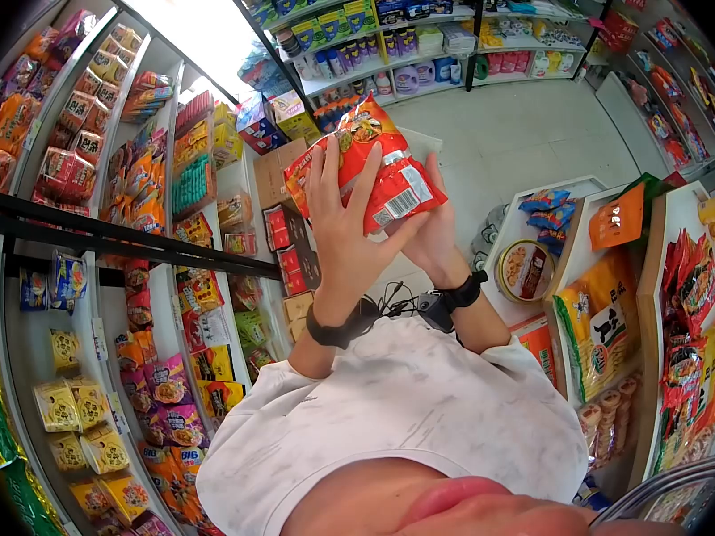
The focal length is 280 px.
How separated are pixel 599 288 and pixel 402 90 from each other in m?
1.732

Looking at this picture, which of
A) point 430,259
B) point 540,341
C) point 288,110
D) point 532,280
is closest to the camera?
point 430,259

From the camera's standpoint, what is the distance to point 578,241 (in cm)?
60.2

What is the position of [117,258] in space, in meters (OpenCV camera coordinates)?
(-0.867, -0.041, 0.708)

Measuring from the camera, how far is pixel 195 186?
998 mm

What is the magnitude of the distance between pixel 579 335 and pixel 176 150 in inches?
71.25

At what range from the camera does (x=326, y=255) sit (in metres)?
0.306

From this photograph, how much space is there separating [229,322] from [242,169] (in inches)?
34.51

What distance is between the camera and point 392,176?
269 millimetres

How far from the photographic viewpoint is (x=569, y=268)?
0.592 metres

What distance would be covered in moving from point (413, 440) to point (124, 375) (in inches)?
37.93

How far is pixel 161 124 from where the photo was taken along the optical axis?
0.846m

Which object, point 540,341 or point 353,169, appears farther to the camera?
point 540,341

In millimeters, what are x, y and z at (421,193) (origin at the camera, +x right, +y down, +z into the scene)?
(66, -78, 276)

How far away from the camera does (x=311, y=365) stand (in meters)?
0.388

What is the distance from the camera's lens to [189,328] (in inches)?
37.08

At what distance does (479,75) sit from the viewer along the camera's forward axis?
1529 millimetres

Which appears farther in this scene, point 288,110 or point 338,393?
point 288,110

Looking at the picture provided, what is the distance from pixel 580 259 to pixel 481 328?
1.810 feet

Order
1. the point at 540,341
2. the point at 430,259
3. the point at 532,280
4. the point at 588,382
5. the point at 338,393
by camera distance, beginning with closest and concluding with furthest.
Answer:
the point at 338,393, the point at 430,259, the point at 588,382, the point at 540,341, the point at 532,280

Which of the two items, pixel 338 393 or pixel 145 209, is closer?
pixel 338 393

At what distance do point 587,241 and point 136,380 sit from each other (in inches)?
58.65

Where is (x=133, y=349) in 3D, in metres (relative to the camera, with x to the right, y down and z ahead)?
(-0.717, 0.255, 0.631)
